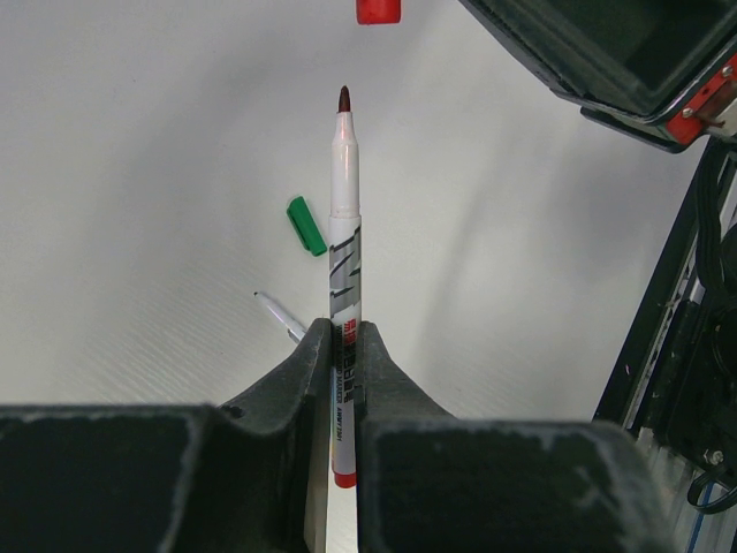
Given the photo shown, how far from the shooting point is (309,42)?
35.1cm

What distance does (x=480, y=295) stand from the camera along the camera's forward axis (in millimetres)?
322

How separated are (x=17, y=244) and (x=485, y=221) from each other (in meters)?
0.311

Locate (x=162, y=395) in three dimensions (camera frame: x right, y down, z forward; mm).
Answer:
(-122, 69, 267)

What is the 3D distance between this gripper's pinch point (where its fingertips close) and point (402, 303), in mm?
162

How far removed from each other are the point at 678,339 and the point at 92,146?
44.3 cm

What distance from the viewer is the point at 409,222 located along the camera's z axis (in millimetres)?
326

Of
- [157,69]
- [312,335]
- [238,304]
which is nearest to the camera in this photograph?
[312,335]

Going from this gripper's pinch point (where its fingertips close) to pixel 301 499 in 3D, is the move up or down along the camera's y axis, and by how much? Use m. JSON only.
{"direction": "down", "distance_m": 0.022}

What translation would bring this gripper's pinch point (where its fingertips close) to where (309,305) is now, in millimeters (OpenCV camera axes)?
(-39, -1, 148)

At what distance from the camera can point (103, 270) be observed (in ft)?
0.917

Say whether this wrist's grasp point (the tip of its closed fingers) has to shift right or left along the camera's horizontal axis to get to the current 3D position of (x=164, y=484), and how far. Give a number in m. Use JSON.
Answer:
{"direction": "left", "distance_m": 0.017}

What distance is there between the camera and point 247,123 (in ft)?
1.059

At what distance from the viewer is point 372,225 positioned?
0.321 metres

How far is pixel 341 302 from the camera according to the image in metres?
0.133

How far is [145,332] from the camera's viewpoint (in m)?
0.275

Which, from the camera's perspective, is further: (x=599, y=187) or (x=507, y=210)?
(x=599, y=187)

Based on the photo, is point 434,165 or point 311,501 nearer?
point 311,501

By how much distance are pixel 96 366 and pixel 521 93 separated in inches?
14.70

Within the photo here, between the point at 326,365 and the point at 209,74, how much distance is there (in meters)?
0.286

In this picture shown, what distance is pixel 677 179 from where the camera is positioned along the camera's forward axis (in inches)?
15.14

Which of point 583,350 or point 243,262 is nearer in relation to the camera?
point 243,262

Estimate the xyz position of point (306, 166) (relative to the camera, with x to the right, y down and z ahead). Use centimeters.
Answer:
(-4.3, -8.1, 32.3)

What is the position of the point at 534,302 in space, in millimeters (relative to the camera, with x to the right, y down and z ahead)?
(122, 17, 328)

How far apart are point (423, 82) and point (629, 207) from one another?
0.647 ft

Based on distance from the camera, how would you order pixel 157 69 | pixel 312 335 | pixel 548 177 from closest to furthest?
pixel 312 335 < pixel 157 69 < pixel 548 177

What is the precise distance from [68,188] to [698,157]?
0.502 meters
